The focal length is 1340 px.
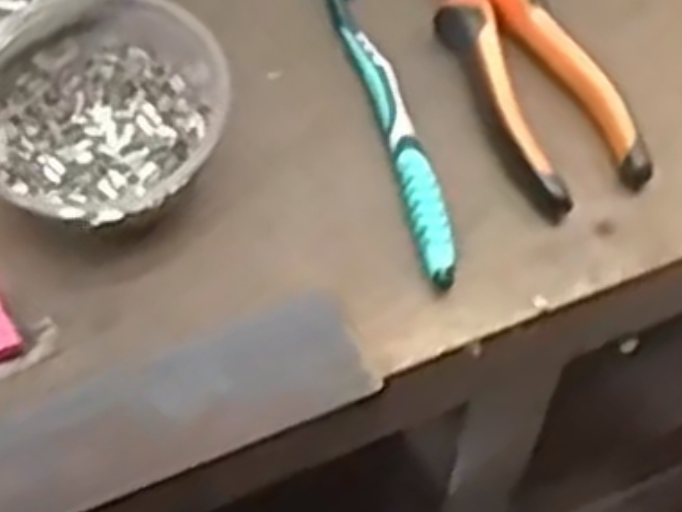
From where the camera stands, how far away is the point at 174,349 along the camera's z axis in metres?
0.52

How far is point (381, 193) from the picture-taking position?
0.55m

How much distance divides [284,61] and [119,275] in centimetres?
12.3

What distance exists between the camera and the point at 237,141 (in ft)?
1.86

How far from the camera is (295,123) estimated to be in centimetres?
56.9

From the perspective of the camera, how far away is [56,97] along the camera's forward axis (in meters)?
0.55

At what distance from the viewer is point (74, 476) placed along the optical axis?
0.48 m

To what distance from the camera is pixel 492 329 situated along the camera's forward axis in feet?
1.73

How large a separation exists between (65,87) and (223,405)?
154 mm

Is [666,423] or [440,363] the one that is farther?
[666,423]

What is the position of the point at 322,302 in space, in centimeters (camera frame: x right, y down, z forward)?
(-0.8, 1.8, 52.9)

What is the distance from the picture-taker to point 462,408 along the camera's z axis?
59.5 cm

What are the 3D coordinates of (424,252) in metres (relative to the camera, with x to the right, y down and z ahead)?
(0.032, -0.002, 0.528)

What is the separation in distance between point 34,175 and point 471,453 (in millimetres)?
266

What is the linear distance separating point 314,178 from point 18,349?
0.14 m

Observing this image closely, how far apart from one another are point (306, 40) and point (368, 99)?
0.04 m

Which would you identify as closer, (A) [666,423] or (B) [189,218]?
(B) [189,218]

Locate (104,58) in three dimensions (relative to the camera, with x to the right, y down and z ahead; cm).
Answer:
(-10.0, -8.4, 55.8)

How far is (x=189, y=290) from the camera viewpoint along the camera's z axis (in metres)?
0.53

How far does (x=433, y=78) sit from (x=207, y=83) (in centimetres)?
10.5
